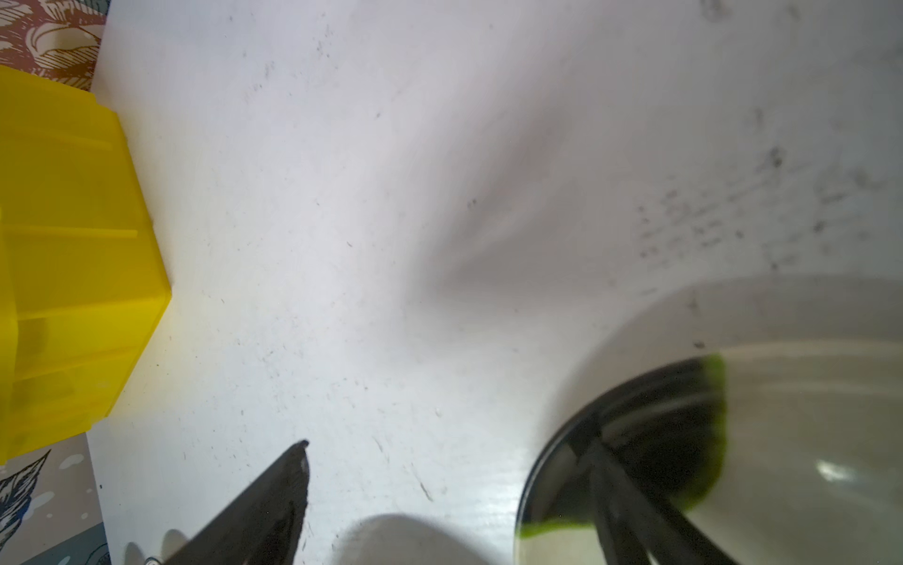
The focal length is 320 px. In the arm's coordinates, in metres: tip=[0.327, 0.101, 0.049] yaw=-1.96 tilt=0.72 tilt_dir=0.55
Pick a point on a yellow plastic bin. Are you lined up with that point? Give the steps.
Yellow plastic bin: pixel (83, 275)
Spot straight below the gripper: (498, 411)
Gap right in the image: about -0.325 m
Gap up in the image: about 0.041 m
Image right, in the arm's axes = (cos(yaw), sin(yaw)) = (cos(-1.96), sin(-1.96)) = (-0.379, -0.925)
Image up, in the arm's axes = (-sin(yaw), cos(yaw)) = (0.925, -0.379)
Move = gap right * image right + gap up * image up = -0.325 * (-0.379, -0.925) + 0.041 * (0.925, -0.379) = (0.161, 0.285) m
Target = tip + move = (0.327, 0.101) + (0.161, 0.285) = (0.488, 0.386) m
Length of the move = sqrt(0.161^2 + 0.285^2) = 0.327 m
Lined up (within 0.02 m)? 0.327 >= 0.02, so no
